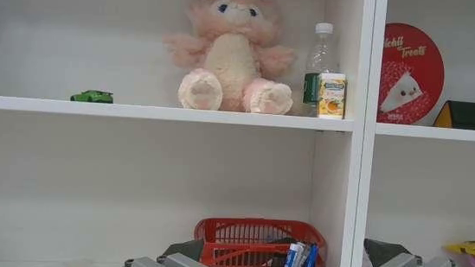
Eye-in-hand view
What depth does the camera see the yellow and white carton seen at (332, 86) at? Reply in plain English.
The distance from the camera to the yellow and white carton seen at (332, 86) is 0.576m.
